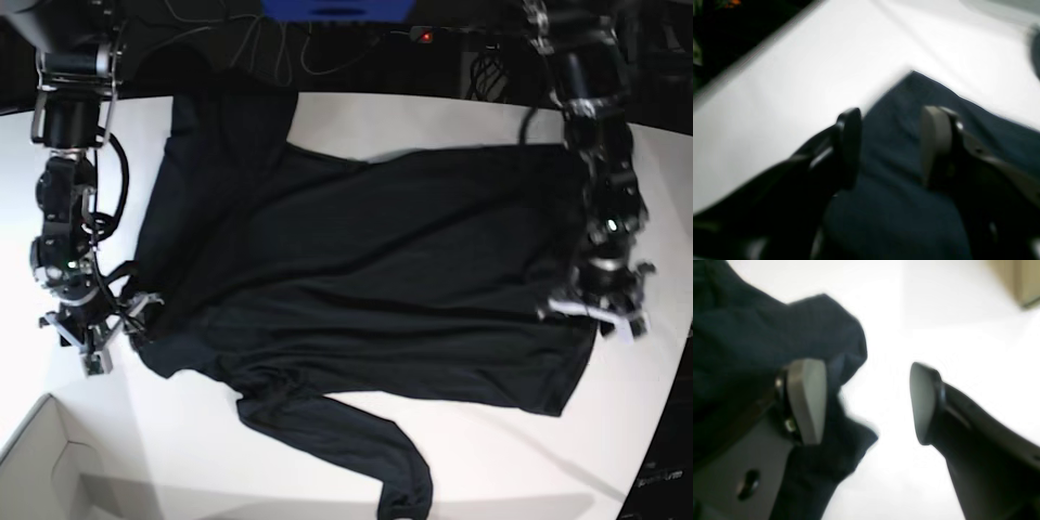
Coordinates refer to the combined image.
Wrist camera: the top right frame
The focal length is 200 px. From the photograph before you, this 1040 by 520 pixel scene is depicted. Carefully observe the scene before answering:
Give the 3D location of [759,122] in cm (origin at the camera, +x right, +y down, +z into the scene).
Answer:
(-13.1, -0.9, 26.4)

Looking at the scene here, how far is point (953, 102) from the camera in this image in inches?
10.27

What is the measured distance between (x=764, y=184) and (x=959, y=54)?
348 mm

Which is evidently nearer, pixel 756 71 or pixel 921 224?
pixel 921 224

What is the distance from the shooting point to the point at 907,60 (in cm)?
31.3

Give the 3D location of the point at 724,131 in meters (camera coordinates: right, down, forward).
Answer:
(-0.169, 0.002, 0.259)

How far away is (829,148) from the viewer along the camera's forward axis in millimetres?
87

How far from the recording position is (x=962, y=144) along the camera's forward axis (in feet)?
0.261

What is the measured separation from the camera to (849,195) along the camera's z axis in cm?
20.3

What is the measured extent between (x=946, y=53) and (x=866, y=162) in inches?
9.33

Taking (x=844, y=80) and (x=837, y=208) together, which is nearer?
(x=837, y=208)

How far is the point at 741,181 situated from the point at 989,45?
16.44 inches

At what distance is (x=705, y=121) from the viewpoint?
0.886ft

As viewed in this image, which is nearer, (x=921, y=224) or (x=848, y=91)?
(x=921, y=224)

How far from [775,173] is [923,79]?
263mm

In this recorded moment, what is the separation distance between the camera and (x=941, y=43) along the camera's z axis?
0.332m

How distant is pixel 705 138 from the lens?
255mm

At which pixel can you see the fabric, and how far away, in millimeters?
(1019,152), 211 millimeters
